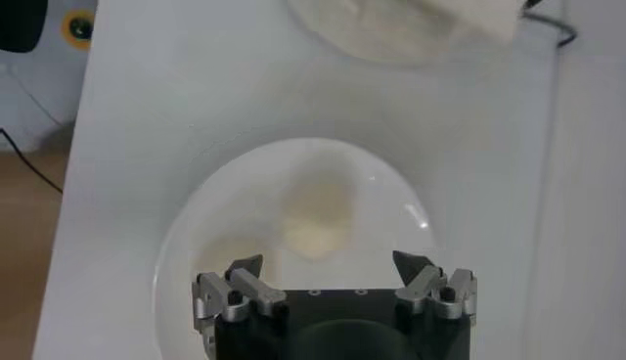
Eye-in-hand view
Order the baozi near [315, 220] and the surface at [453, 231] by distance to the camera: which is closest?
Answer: Looks like the baozi near [315, 220].
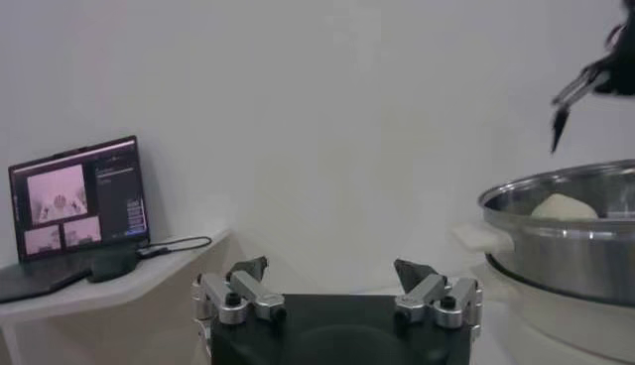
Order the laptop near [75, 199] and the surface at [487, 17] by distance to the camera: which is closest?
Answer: Looks like the surface at [487, 17].
